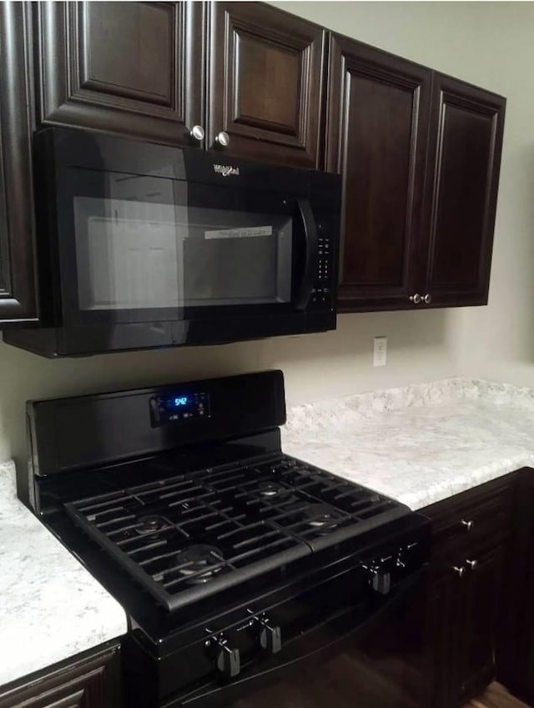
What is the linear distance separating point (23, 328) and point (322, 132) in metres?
0.87

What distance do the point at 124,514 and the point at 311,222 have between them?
77 centimetres

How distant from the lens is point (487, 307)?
92.2 inches

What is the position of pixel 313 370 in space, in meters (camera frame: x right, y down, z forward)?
(0.16, 0.06, 1.91)

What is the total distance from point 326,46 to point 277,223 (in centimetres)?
49

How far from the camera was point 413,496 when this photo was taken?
4.46 ft

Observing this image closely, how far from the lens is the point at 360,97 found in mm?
1460

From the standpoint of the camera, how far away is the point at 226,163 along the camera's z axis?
3.76 feet

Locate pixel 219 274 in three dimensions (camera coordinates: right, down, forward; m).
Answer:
(-0.10, -0.17, 1.19)

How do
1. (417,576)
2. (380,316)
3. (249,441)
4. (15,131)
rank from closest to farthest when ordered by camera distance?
(15,131)
(417,576)
(249,441)
(380,316)

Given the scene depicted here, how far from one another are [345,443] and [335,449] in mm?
71

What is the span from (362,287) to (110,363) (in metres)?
0.72

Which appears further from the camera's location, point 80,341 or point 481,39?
point 481,39

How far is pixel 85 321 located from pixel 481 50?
2.05m

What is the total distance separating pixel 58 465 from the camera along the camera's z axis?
1255mm

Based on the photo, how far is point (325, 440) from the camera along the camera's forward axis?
70.3 inches

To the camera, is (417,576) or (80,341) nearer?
(80,341)

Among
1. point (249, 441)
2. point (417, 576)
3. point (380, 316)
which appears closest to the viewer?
point (417, 576)

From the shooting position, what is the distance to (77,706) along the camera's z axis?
0.87 metres

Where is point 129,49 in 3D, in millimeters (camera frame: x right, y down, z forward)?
(-261, -580, 1060)

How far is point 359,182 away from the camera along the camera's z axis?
1503mm

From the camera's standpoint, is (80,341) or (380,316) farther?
(380,316)

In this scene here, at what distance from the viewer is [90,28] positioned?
101 cm
